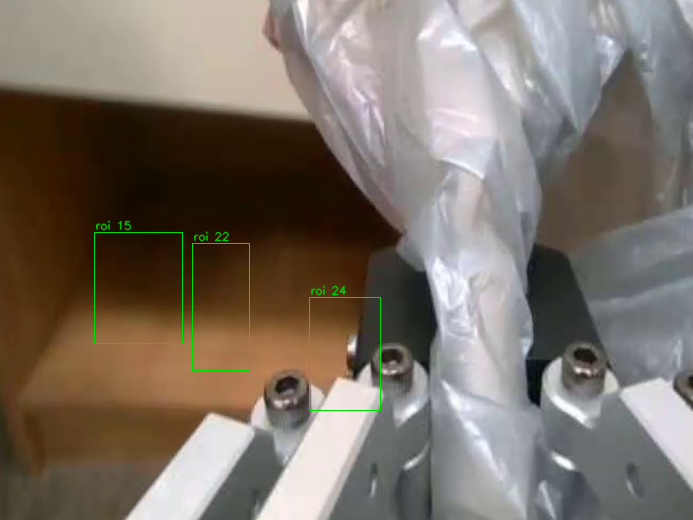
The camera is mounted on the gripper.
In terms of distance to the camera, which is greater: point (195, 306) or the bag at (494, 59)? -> point (195, 306)
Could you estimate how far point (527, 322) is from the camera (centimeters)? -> 10.3 cm
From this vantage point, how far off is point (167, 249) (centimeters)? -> 58.1 cm
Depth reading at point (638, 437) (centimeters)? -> 7.5 cm
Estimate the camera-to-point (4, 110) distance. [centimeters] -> 39.9 cm
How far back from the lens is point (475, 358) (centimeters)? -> 9.7 cm
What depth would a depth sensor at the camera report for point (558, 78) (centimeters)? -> 10.9 cm
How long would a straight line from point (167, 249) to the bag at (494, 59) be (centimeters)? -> 51.9 cm
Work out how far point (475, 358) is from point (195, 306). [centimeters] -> 46.7 cm
